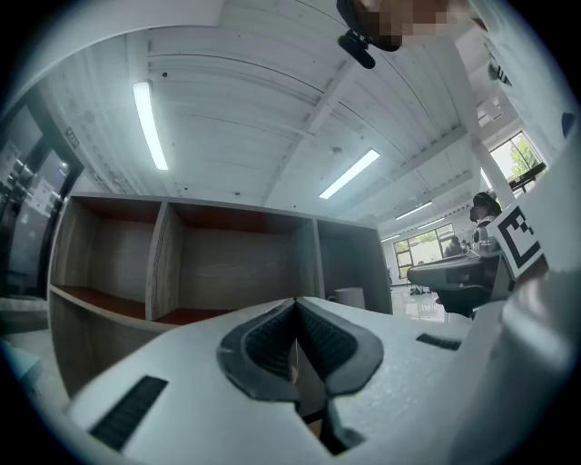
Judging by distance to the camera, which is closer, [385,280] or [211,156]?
[385,280]

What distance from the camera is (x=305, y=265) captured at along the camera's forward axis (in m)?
0.325

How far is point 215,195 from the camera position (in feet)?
9.195

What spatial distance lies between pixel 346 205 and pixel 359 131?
6.815ft

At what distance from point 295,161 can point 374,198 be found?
93.67 inches

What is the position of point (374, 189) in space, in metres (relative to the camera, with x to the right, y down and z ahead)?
(1.862, -0.938, 2.727)

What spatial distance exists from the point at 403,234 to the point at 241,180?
17.426 ft

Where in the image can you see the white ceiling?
(263,87)

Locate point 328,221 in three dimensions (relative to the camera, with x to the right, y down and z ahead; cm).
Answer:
(9.1, -2.5, 32.9)

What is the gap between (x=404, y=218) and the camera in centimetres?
370.1

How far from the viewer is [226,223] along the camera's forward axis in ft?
1.016

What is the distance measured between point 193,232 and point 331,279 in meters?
0.439

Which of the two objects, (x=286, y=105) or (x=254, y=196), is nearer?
(x=286, y=105)

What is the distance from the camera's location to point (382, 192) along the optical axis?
2863 mm

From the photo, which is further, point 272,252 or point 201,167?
point 201,167

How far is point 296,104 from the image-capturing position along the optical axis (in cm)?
125.9

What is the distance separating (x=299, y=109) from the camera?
4.315 feet

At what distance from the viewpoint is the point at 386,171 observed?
229.6cm
